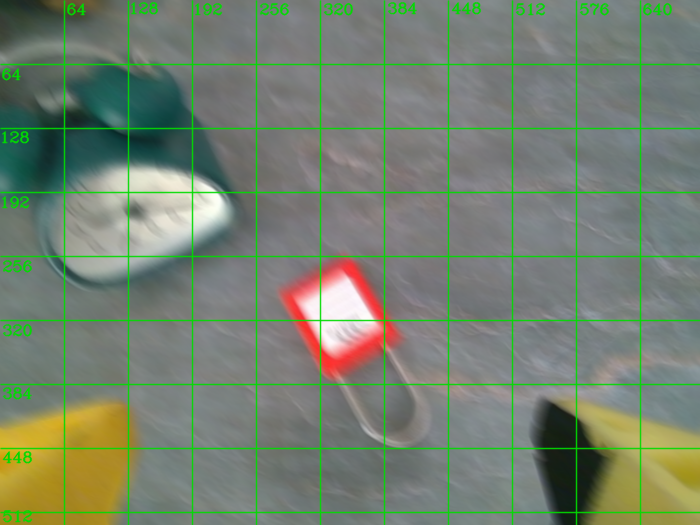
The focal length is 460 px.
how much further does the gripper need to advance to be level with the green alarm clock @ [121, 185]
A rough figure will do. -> 0.12 metres
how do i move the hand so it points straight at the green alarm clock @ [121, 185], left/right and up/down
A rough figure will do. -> Left: 0.09 metres, then up: 0.01 metres
